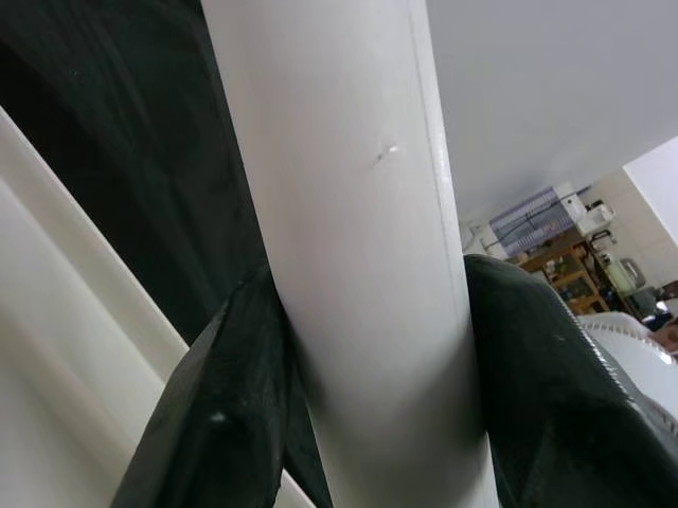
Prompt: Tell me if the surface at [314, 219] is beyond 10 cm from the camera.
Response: no

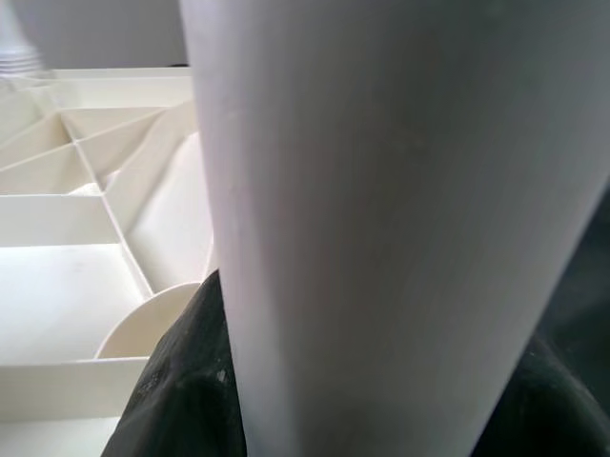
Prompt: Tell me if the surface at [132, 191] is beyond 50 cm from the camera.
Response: no

